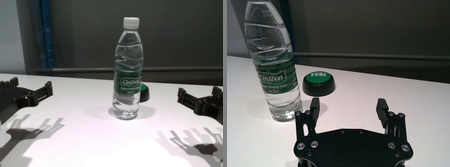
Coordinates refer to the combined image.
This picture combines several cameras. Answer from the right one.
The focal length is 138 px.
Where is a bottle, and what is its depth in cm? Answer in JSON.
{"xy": [272, 69], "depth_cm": 20.9}
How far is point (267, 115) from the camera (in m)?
0.288
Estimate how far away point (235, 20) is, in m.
0.531
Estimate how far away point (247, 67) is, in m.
0.502
